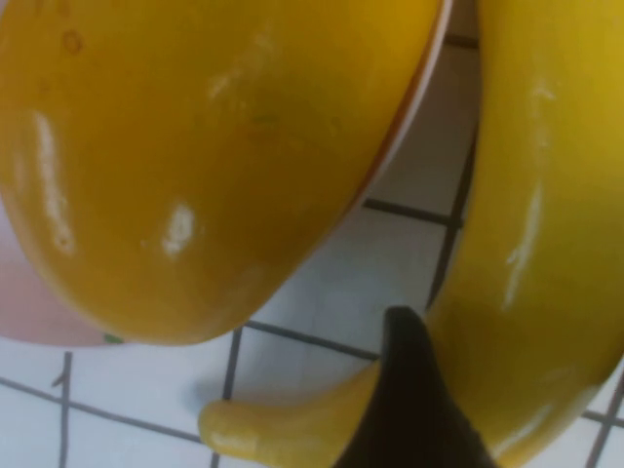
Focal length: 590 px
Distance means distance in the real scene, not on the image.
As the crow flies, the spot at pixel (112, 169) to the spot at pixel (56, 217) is 1 cm.
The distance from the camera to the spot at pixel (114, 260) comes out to 9 cm.
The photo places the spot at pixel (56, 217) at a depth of 8 cm.
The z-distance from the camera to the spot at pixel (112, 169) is 8 cm.
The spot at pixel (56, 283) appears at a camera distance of 9 cm.
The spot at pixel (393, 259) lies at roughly 15 cm from the camera.
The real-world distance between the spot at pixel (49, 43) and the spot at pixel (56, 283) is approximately 4 cm.
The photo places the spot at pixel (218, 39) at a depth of 8 cm.
